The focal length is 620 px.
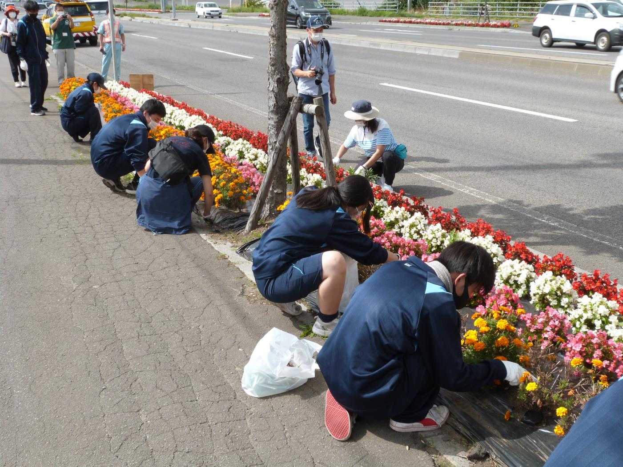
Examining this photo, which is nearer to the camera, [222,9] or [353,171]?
[353,171]

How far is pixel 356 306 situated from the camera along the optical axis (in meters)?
3.20

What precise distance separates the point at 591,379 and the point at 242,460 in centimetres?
202

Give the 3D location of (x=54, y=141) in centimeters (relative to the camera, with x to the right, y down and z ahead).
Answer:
(-430, -155, 1042)

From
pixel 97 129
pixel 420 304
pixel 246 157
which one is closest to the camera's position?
pixel 420 304

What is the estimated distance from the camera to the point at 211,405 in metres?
3.66

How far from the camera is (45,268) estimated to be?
5.47 metres

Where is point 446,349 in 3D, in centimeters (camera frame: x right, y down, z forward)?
(67, 57, 307)

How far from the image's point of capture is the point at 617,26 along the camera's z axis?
20812 mm

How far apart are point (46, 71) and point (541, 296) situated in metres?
11.0

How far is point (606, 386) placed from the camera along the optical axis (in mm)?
3471

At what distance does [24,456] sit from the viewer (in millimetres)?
3213

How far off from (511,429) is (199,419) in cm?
171

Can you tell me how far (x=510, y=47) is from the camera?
2278 centimetres

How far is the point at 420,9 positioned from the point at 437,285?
46.5 meters

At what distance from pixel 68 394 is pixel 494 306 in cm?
274

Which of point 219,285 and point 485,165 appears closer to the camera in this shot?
point 219,285

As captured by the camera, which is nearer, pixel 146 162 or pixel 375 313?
pixel 375 313

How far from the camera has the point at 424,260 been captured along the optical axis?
4.91 m

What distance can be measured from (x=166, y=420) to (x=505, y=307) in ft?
7.24

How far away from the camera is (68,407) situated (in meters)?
3.61

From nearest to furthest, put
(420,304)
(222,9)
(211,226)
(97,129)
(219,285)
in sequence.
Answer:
(420,304) → (219,285) → (211,226) → (97,129) → (222,9)

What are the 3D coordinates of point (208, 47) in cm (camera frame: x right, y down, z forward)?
(-428, -772, 2584)
